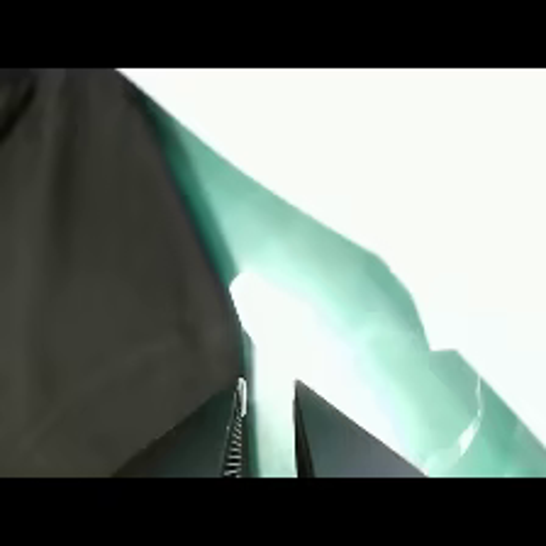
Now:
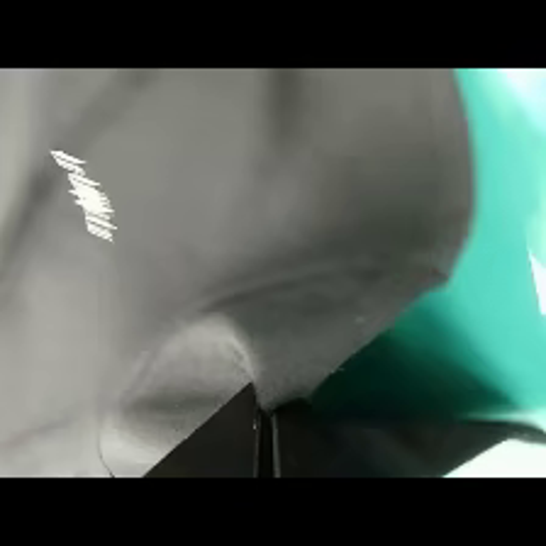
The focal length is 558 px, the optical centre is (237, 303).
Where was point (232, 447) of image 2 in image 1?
on the gripper
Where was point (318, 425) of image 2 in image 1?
on the gripper
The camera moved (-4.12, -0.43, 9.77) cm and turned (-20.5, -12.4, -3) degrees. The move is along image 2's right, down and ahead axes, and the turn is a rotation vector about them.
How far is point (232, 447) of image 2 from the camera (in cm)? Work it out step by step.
Same point in image 1: it moves with the camera, so can't triangulate
Depth by eye ≈ 11.9 cm
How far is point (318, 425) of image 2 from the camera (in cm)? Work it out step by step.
Same point in image 1: it moves with the camera, so can't triangulate
Depth by eye ≈ 13.0 cm
